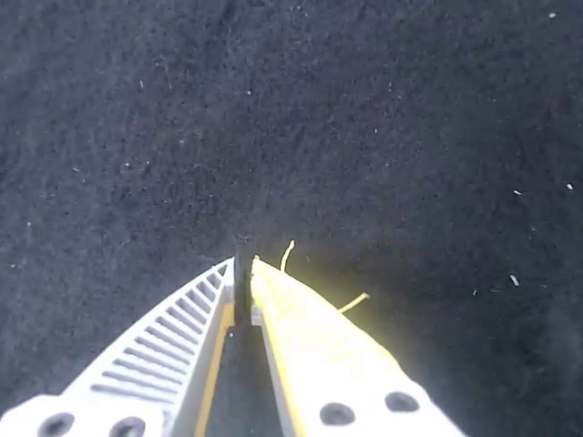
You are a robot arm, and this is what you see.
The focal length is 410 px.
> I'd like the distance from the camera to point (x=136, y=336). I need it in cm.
9.2 cm
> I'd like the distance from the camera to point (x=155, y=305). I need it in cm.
12.7 cm
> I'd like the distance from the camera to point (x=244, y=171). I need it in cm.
12.9 cm
